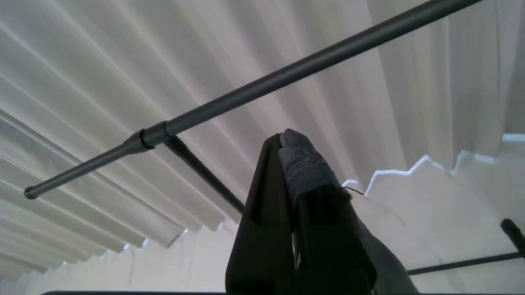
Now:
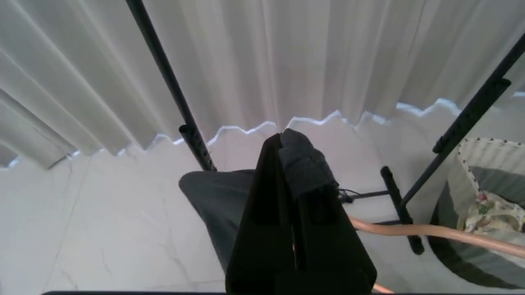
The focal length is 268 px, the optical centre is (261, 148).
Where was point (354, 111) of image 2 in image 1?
[446, 153]
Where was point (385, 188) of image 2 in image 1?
[514, 249]
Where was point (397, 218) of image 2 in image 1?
out of view
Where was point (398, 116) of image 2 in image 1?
[510, 151]
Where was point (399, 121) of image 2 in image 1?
[513, 156]
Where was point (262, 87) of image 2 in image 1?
[333, 151]
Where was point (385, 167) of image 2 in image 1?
[507, 220]
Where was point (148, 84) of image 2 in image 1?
[230, 169]
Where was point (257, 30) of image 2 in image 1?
[316, 107]
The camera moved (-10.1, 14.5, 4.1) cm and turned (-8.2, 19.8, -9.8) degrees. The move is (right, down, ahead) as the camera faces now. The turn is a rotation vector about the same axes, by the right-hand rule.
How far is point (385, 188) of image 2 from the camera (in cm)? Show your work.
In image 1: (514, 249)
Lens distortion: small
Without the rotation = (514, 249) rotated by (8.2, -19.8, 9.8) degrees = (360, 217)
Parallax in y = 217 − 188 = 29 px
Pixels from centre = 217 − 148 = 69 px
Depth = (focal length × move down − pixels from centre × move ahead) / parallax = (268 × 14.5 − 69 × 4.1) / 29 = (3886 − 282.9) / 29 = 3603.1 / 29 = 124.2 cm
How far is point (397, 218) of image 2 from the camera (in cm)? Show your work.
In image 1: out of view, so can't triangulate
Depth by eye ≈ 117.5 cm
